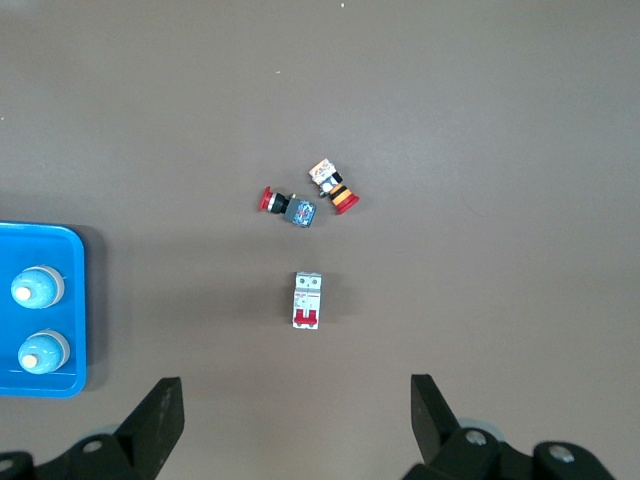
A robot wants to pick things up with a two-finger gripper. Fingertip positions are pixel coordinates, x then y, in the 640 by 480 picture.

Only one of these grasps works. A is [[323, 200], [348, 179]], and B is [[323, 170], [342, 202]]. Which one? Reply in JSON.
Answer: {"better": "A", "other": "too_narrow"}

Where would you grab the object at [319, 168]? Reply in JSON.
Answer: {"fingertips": [[318, 198], [347, 174]]}

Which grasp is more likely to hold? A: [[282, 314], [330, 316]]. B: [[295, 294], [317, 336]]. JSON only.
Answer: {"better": "A", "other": "finger_hits_object"}

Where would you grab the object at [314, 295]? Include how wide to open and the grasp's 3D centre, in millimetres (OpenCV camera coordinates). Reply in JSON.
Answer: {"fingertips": [[288, 298], [326, 299]], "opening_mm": 54, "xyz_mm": [-21, 82, 555]}

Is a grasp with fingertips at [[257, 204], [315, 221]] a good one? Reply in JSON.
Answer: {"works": true}

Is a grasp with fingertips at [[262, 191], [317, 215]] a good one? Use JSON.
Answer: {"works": true}

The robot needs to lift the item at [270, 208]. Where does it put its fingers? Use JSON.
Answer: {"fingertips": [[282, 223], [296, 188]]}

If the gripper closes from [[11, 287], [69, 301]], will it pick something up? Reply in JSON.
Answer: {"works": true}

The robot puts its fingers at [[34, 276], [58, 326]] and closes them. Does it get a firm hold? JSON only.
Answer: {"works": false, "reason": "finger_hits_object"}

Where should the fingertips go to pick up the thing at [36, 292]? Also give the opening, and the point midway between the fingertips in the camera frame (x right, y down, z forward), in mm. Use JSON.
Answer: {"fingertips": [[30, 260], [53, 311]], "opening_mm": 82, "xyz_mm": [-420, 67, 574]}

